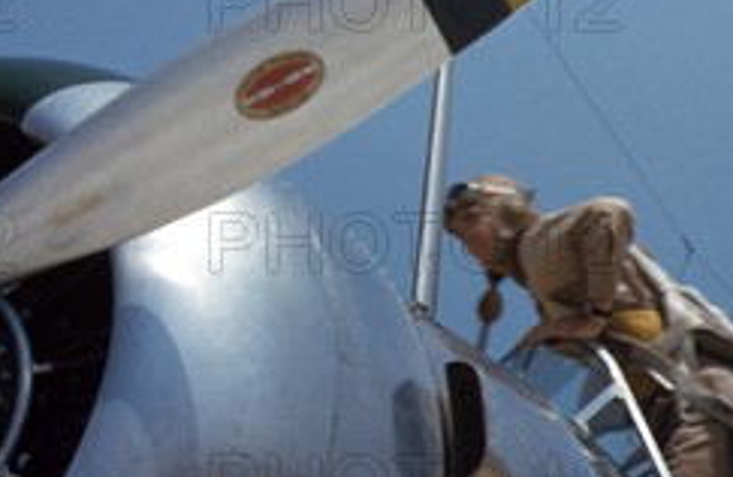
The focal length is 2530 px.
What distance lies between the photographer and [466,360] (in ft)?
16.3

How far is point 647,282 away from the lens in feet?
20.6

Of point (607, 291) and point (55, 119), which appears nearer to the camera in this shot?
point (55, 119)

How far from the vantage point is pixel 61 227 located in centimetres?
438

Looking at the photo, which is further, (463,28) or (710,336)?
(710,336)

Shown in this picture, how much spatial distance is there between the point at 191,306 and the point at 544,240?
186 cm

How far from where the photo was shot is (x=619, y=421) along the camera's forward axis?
237 inches

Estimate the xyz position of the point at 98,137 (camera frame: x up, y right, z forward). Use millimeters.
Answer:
(173, -461, 4398)

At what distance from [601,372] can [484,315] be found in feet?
2.41

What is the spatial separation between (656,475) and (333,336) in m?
1.64

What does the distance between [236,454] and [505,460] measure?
0.78 meters

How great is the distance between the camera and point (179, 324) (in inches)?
171

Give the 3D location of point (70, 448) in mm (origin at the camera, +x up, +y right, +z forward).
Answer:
(-363, -511, 4412)

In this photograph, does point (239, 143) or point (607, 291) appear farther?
point (607, 291)

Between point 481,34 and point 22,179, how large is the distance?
845 mm

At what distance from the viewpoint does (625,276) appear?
6.23 m

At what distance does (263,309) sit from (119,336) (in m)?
0.26

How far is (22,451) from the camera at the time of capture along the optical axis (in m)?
4.40

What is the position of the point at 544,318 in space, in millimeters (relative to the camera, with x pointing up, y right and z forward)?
(-198, 442, 6275)

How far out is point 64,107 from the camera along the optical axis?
15.3 feet

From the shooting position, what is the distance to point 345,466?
439 centimetres
